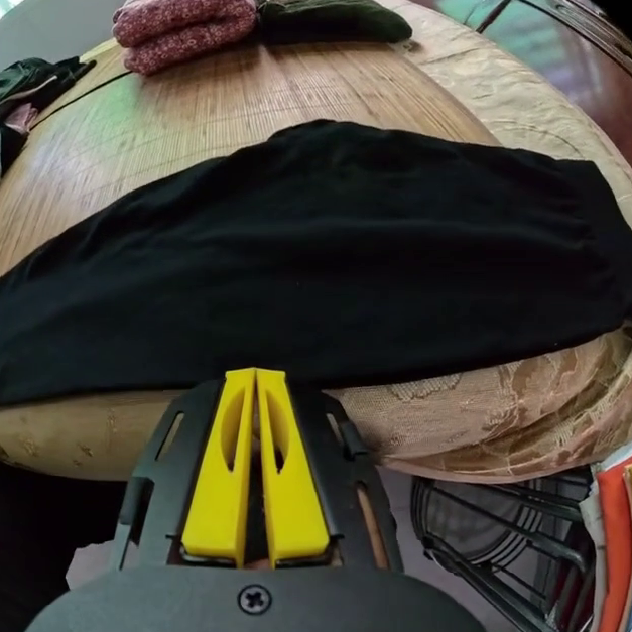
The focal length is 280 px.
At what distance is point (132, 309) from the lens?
0.674 ft

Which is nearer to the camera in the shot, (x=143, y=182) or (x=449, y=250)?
(x=449, y=250)

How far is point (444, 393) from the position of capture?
20.2cm

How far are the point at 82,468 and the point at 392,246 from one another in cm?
38.2

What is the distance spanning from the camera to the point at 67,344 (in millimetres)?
192

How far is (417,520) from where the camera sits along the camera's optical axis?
25.36 inches

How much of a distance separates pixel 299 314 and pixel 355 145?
0.19m

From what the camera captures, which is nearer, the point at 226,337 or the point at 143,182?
the point at 226,337

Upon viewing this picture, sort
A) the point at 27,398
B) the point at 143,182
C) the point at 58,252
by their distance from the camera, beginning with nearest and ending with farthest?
the point at 27,398 < the point at 58,252 < the point at 143,182

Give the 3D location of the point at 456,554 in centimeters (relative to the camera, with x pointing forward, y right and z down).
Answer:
(50.9, 40.4, 57.1)

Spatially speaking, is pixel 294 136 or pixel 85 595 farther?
pixel 294 136

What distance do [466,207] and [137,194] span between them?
332mm

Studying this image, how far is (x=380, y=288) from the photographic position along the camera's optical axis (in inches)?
8.47

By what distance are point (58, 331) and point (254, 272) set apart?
200mm

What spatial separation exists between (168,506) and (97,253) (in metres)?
0.29

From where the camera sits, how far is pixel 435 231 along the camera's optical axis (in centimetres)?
23.1

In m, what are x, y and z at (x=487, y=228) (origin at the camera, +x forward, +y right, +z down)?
(0.234, 0.156, -0.086)

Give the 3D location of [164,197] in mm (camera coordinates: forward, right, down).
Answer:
(254, -146, -130)

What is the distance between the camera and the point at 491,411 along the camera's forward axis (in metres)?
0.21

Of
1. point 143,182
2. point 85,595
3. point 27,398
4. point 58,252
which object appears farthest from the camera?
point 143,182

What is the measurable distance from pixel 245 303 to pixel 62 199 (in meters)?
0.39

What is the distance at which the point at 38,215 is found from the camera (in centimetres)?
30.3

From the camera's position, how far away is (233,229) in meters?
0.24
